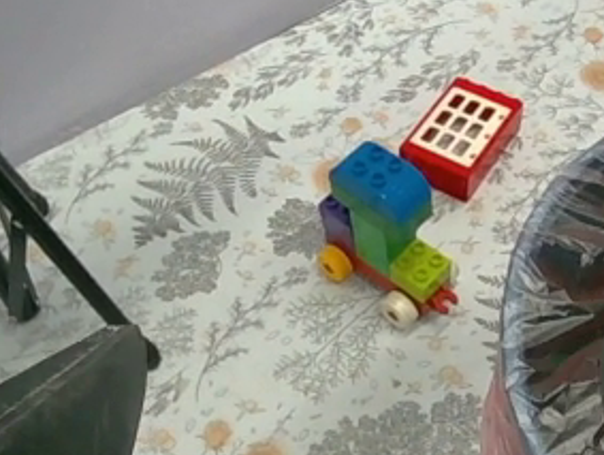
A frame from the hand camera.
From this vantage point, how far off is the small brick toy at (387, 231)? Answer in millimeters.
545 mm.
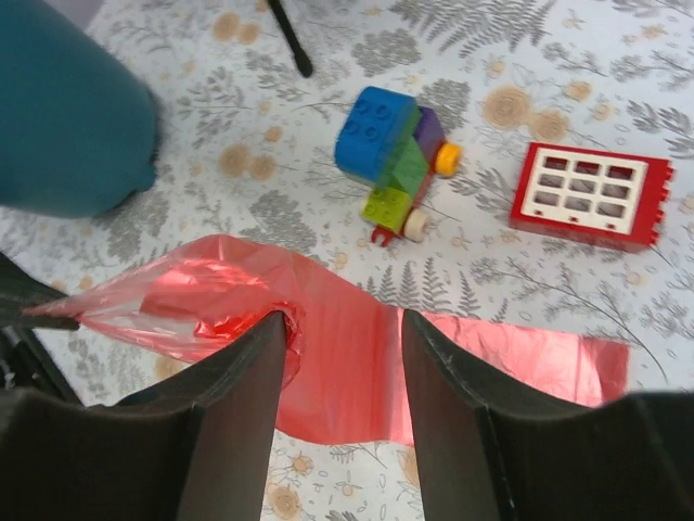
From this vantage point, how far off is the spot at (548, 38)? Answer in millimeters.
375 mm.
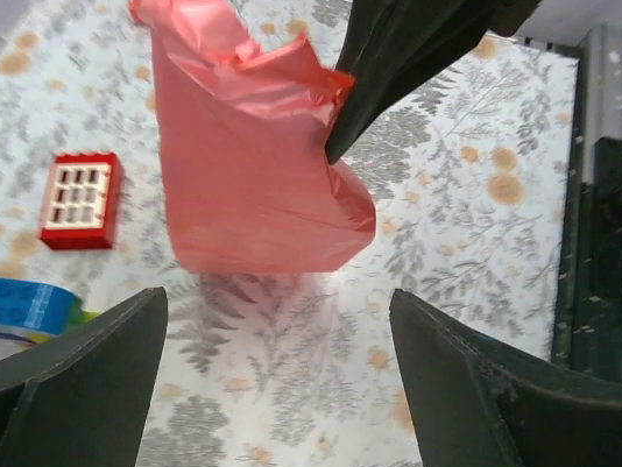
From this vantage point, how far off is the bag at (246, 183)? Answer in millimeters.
183 mm.
